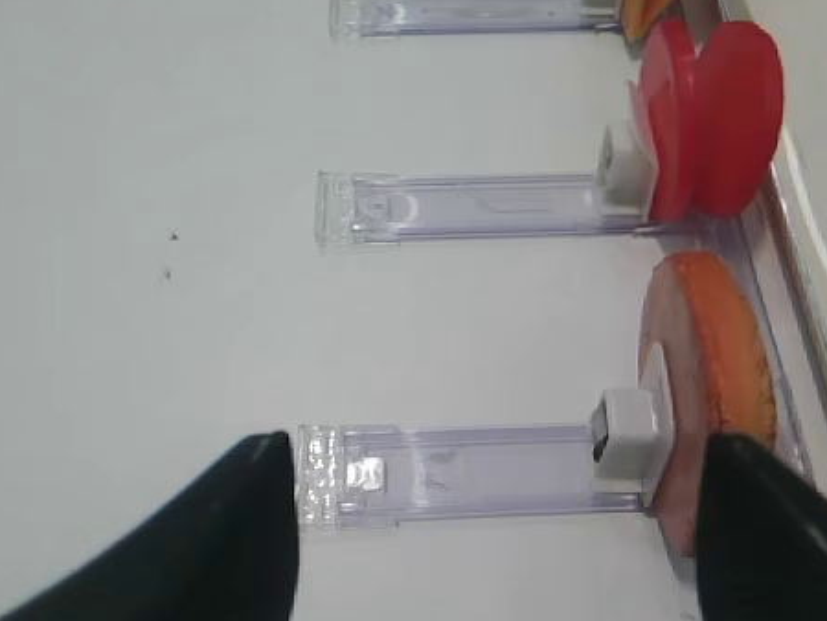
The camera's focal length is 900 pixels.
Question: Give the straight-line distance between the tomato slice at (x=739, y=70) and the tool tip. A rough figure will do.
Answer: ~11 inches

